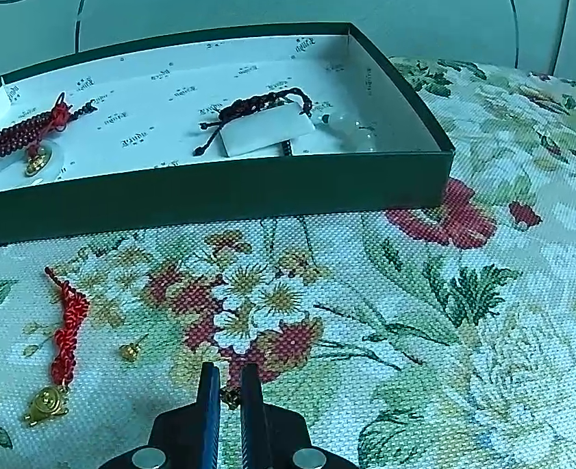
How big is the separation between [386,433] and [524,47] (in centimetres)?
48.2

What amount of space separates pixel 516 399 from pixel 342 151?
16.9 cm

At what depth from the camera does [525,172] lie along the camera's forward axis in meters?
0.247

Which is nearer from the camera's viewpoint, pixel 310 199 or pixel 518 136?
pixel 310 199

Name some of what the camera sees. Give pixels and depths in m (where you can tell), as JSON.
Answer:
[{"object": "green box", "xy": [176, 203], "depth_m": 0.196}, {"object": "red charm", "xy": [66, 337], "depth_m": 0.151}, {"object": "black cord bracelet", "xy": [265, 103]}, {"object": "dark red bead bracelet", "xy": [18, 138]}]

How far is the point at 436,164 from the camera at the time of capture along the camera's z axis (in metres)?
0.194

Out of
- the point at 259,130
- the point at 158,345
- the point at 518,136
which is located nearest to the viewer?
the point at 158,345

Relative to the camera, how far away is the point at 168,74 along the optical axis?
0.346 metres

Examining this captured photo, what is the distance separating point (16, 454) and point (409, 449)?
5.71 inches

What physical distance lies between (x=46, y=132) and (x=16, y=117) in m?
0.073

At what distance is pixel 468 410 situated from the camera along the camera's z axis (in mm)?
137

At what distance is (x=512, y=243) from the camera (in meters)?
0.199

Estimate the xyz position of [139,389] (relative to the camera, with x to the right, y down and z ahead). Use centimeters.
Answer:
(-5.5, 5.8, 14.2)

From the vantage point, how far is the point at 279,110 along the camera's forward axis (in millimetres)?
260

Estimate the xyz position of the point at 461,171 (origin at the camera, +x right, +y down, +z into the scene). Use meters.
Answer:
(0.107, -0.040, 0.243)

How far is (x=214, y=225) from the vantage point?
20.7 cm

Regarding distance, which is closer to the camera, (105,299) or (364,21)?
(105,299)

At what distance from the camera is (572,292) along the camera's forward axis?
17.6 cm
